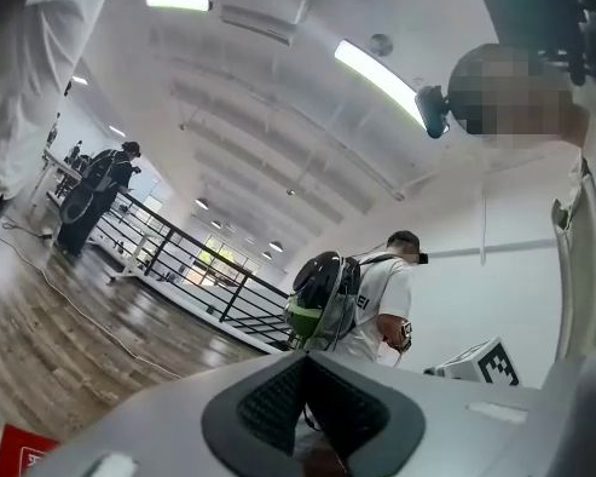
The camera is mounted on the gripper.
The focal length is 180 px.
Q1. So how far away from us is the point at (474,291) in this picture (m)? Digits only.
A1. 1.12

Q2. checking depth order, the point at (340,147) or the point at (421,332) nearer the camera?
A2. point at (421,332)

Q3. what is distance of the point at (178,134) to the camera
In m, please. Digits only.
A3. 3.51

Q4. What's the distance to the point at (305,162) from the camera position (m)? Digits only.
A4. 3.67

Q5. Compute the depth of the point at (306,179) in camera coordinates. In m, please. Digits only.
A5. 4.01

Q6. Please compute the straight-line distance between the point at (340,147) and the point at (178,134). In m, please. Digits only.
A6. 3.49

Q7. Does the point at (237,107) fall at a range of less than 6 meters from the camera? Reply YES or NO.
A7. YES

